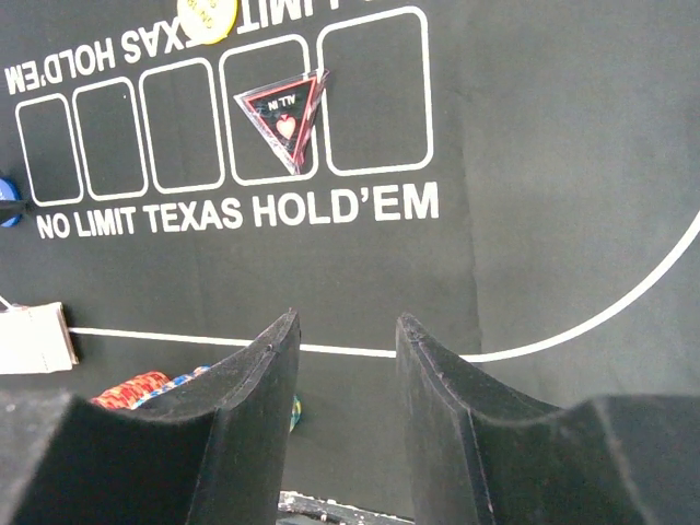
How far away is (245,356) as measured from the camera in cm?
10.3

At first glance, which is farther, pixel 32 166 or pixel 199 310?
pixel 32 166

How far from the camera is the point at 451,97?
0.25m

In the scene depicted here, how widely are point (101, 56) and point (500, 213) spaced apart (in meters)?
0.34

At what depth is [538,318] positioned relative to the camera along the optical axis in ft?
0.85

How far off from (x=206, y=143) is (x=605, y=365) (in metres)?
0.31

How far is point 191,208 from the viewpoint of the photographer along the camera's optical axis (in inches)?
13.44

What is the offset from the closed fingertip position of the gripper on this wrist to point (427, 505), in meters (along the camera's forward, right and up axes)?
(-0.057, 0.018, -0.032)

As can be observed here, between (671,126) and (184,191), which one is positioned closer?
(671,126)

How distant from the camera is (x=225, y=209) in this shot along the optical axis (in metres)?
0.33

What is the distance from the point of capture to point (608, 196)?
0.23 m

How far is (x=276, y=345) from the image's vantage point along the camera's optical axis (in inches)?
4.37

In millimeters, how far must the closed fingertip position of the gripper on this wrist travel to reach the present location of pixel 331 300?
162

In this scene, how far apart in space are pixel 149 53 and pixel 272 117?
4.87 inches

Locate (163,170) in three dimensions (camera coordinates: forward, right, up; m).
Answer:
(0.345, -0.151, 0.078)

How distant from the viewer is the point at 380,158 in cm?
27.7

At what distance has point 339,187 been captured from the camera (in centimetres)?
29.1

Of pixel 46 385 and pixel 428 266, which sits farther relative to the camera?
pixel 46 385

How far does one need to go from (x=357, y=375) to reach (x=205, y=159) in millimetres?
200

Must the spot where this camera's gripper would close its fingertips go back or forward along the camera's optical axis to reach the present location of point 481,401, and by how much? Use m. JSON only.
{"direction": "back", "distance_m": 0.075}

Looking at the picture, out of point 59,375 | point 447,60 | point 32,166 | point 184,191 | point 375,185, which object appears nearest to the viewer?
point 447,60

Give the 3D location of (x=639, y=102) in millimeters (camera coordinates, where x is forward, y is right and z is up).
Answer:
(220, 150, 85)

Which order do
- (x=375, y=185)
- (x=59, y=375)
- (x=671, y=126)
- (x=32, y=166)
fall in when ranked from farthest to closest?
1. (x=59, y=375)
2. (x=32, y=166)
3. (x=375, y=185)
4. (x=671, y=126)

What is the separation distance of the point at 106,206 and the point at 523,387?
14.43 inches

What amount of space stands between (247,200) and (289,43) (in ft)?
0.37

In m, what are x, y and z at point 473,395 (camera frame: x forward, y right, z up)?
(0.079, 0.023, -0.024)

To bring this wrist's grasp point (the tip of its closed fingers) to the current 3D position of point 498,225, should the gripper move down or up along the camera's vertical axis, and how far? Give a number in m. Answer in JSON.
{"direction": "up", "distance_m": 0.044}
